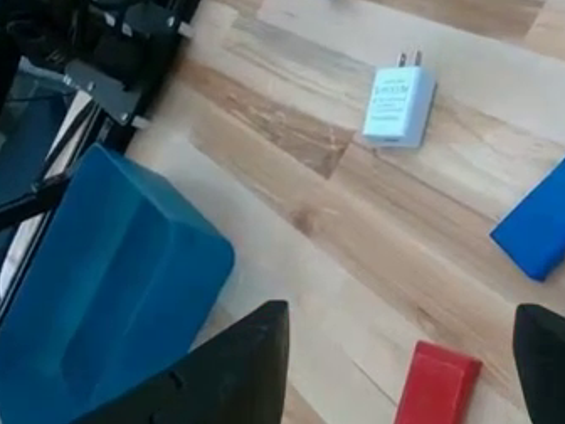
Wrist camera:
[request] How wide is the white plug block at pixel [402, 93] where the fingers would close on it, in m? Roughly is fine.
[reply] 0.04 metres.
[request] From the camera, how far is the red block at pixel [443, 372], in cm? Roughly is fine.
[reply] 29 centimetres.
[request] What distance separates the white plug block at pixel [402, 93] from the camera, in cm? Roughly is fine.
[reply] 35 centimetres.
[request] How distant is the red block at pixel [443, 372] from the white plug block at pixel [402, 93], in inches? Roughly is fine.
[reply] 7 inches.
